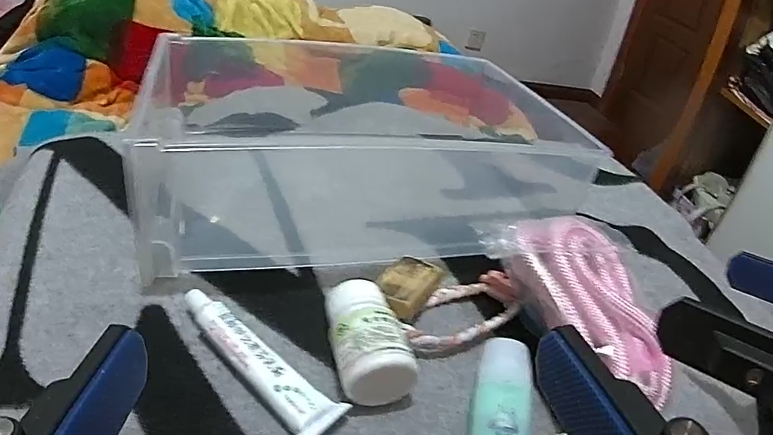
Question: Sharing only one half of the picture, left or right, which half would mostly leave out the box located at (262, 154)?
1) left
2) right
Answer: 2

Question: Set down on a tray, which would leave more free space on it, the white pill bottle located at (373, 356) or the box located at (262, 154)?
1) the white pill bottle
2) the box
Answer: 1

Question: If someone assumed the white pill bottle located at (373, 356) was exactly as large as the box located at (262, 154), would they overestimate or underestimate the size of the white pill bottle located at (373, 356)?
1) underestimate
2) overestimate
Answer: 2

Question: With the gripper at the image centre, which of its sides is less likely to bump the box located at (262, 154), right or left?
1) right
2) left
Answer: 1

